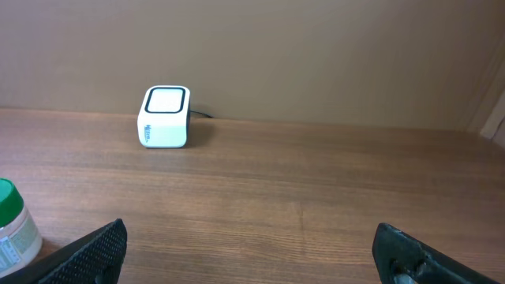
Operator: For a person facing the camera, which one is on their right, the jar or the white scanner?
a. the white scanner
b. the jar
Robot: b.
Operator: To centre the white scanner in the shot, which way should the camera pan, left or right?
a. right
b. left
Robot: b.
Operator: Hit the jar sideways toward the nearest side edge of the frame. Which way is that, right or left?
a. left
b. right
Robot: a.
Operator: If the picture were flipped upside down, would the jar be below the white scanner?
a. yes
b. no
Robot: b.
